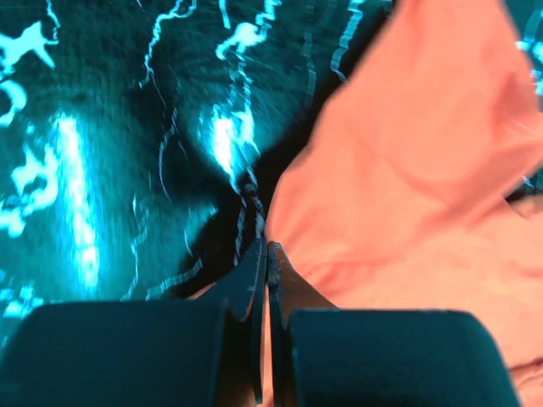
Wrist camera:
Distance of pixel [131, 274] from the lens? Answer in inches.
6.6 inches
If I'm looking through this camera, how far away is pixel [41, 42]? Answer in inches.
4.7 inches
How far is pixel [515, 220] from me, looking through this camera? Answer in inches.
10.1 inches
